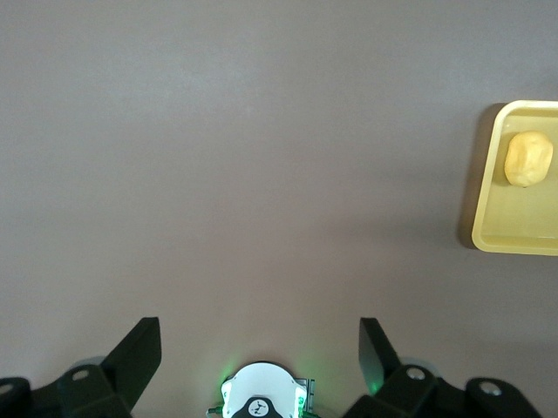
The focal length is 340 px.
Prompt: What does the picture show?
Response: A camera view from a robot gripper looks down on a plain grey surface, with a yellow tray holding a rounded yellow item at the right edge.

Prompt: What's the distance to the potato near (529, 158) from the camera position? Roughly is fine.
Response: 55 cm.

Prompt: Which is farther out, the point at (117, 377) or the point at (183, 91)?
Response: The point at (183, 91).

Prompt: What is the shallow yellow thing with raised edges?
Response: It is a tray, partly cut off by the edge of the photo.

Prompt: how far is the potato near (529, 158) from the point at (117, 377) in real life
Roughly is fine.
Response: 65 cm.

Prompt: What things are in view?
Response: A yellow tray, a rounded yellow item that looks like a potato, black gripper fingers and a white device with green lights are in view.

